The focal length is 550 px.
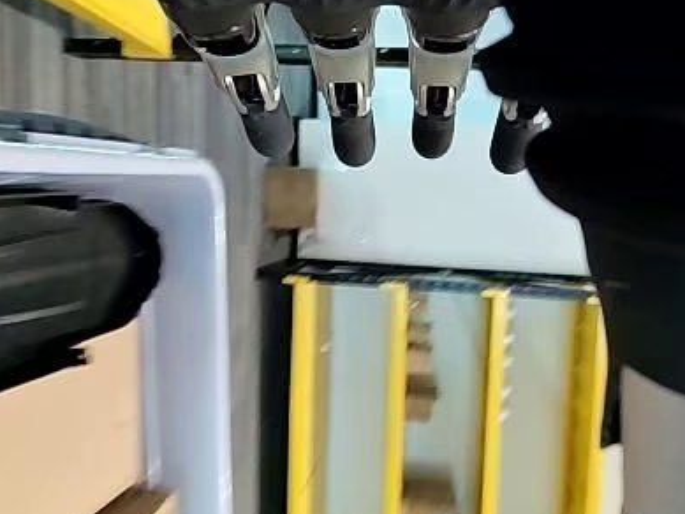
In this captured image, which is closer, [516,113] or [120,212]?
[516,113]

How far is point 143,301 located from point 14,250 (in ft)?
0.43

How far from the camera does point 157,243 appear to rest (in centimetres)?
48.2

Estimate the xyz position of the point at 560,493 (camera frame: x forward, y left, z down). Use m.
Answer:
(1.468, -0.602, 0.654)

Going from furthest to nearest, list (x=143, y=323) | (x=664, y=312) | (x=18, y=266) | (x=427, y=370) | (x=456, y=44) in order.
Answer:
(x=427, y=370)
(x=143, y=323)
(x=18, y=266)
(x=456, y=44)
(x=664, y=312)

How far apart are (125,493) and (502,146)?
473mm

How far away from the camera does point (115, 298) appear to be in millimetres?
438

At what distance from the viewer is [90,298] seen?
1.358 feet

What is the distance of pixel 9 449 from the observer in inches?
14.37

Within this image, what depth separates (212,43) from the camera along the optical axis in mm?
128

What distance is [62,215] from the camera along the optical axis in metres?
0.38

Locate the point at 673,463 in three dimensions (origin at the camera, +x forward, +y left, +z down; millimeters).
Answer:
(64, -40, 25)

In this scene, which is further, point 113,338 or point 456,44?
point 113,338

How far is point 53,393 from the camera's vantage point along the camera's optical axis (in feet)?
1.30

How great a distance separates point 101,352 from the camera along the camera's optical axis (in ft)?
1.43

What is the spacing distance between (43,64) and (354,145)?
2.009 feet

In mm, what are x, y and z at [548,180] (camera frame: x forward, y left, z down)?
(65, -25, -9)

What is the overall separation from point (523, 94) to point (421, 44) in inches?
3.44

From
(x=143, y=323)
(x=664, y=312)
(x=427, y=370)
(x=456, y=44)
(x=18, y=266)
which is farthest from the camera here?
(x=427, y=370)

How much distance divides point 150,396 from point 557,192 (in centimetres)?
51.3

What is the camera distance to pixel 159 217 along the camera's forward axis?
1.574 ft

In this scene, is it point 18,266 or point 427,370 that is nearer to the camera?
point 18,266

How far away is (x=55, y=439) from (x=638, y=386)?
1.412ft
